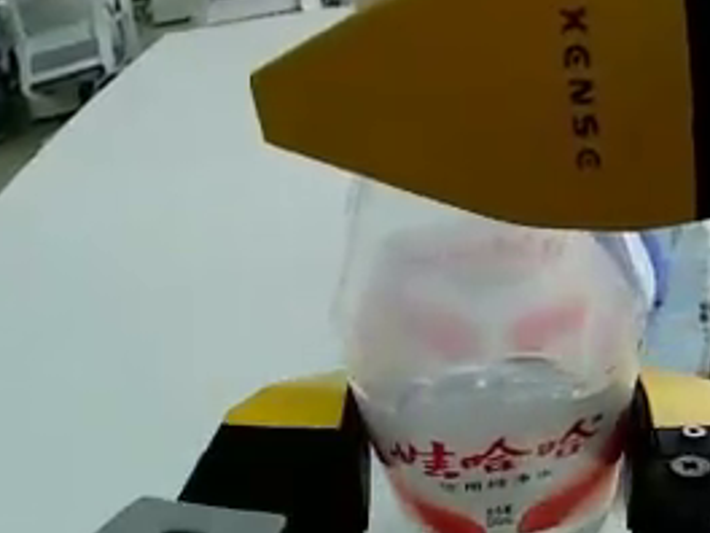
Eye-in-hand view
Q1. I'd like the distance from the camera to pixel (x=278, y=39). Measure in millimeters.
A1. about 771 millimeters

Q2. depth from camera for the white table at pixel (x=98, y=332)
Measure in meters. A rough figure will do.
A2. about 0.29 meters

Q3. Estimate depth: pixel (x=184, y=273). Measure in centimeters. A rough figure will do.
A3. about 33 centimeters

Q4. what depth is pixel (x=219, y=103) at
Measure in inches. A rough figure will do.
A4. about 22 inches

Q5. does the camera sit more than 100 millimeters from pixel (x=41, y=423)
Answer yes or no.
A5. yes

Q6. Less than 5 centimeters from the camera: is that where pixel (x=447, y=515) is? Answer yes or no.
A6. no

